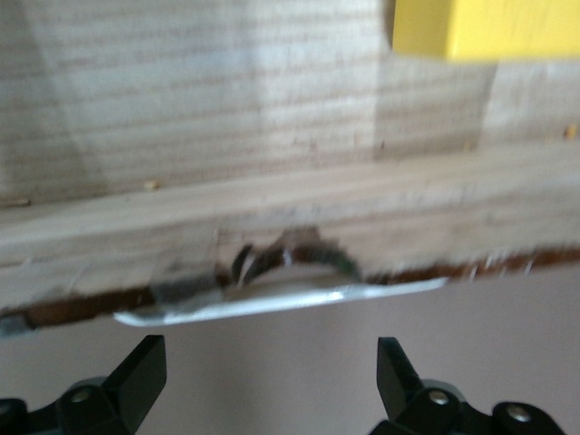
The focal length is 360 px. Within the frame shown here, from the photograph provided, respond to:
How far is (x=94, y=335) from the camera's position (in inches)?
12.36

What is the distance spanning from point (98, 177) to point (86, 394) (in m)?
0.101

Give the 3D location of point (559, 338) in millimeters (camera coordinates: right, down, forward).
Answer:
(271, 122, 355)

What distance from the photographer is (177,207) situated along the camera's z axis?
0.162 metres

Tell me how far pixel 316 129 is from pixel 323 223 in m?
0.052

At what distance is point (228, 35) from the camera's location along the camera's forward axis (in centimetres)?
15.2

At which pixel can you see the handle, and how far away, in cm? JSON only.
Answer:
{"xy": [280, 298], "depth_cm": 13.2}

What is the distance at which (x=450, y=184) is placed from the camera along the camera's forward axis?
15.5cm

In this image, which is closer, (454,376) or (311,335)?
(311,335)

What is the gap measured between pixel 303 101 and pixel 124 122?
81mm

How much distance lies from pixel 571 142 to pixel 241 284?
17.5 centimetres

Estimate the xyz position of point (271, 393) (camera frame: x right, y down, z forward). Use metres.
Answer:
(-0.018, 0.173, 0.351)

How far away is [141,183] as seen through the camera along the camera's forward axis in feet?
0.569

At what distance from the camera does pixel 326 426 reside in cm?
37.2

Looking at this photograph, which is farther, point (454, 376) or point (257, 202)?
point (454, 376)

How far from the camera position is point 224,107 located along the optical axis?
0.163 meters

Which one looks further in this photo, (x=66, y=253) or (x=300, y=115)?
(x=300, y=115)

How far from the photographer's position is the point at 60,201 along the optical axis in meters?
0.175
